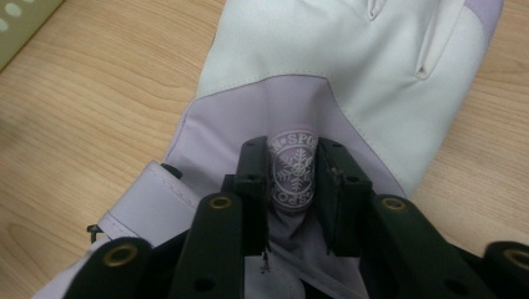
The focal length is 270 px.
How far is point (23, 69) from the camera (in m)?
0.21
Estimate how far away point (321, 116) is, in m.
0.11
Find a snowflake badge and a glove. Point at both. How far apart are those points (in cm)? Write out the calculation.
Snowflake badge: at (292, 146), depth ~ 9.5 cm
Glove: at (349, 71), depth ~ 11.0 cm
Offset in the image plane ~ 3.9 cm
Depth offset = 11.0 - 9.5 = 1.5 cm
Distance = sqrt(offset in the image plane**2 + depth offset**2) = sqrt(3.9**2 + 1.5**2) = 4.2 cm
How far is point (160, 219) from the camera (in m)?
0.09
